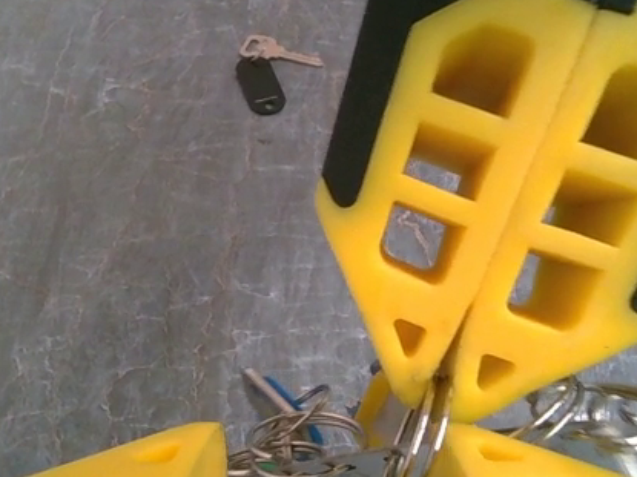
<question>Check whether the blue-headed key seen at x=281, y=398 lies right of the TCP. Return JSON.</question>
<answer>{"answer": false}</answer>
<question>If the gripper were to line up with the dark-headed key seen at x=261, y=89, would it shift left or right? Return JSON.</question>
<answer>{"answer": "left"}</answer>
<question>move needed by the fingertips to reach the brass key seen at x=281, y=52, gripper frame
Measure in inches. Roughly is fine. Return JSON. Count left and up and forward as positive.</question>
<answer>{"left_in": 1, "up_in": 0, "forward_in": 13}</answer>
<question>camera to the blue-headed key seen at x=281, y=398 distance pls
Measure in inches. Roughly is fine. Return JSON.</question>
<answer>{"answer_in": 10}</answer>
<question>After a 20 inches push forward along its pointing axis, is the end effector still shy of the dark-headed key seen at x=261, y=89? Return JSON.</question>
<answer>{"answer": false}</answer>
